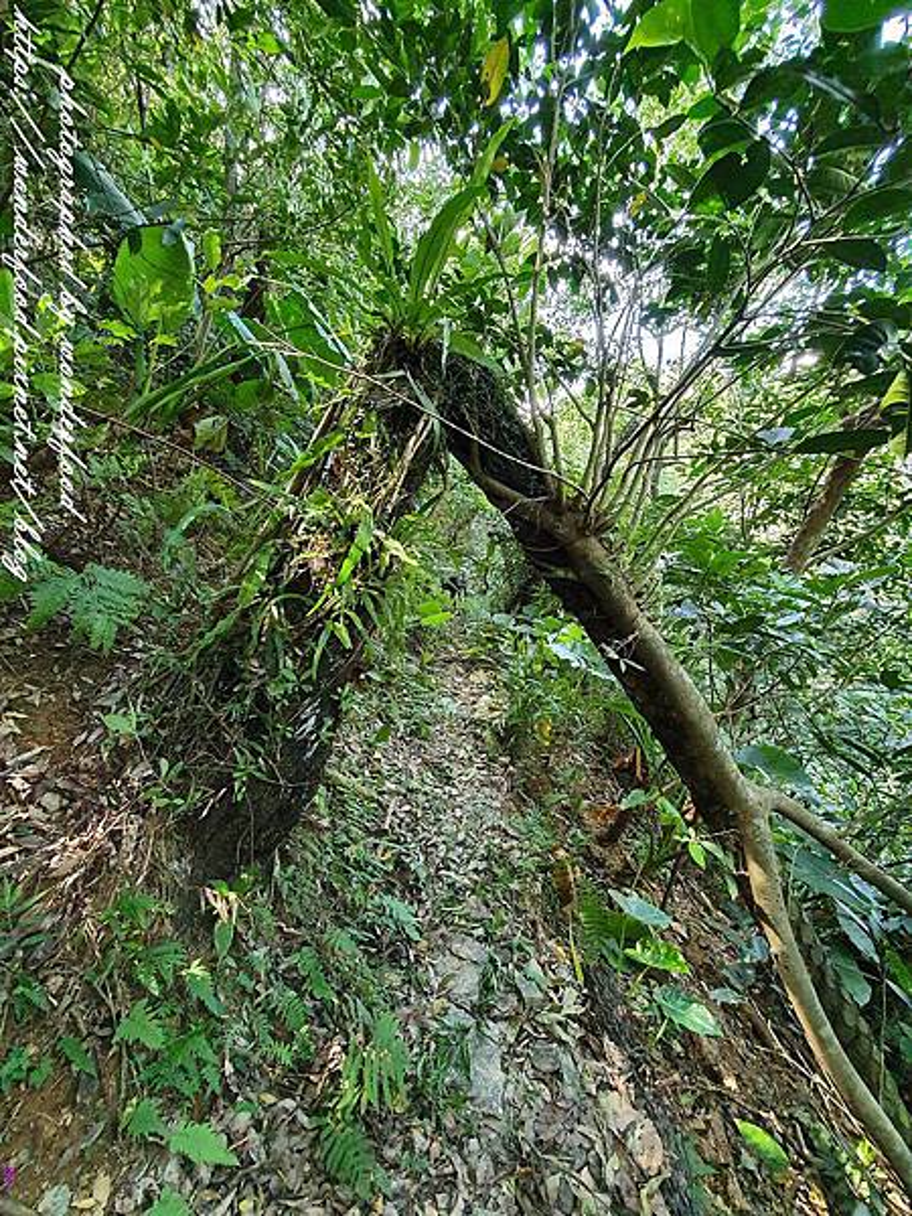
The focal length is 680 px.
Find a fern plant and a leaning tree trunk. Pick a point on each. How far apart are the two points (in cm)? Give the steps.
Fern plant: at (88, 600), depth ≈ 237.0 cm
Leaning tree trunk: at (290, 637), depth ≈ 228.9 cm
Difference in the image plane ≈ 73.8 cm
Depth difference = 237.0 - 228.9 = 8.1 cm
Straight-line distance = √(difference in the image plane² + depth difference²) = √(73.8² + 8.1²) = 74.2 cm
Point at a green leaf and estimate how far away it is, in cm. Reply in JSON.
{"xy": [438, 244], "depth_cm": 217.6}
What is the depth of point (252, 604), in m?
2.298
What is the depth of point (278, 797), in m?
2.376
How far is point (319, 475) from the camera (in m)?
2.376
